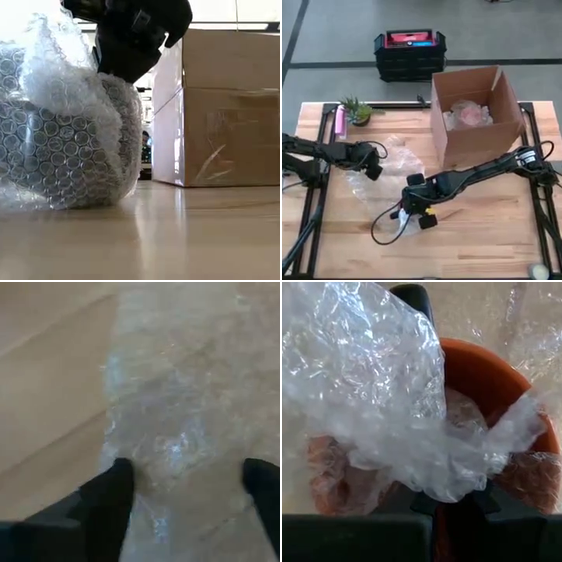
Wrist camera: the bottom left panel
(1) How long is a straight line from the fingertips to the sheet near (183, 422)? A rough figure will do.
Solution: about 2 centimetres
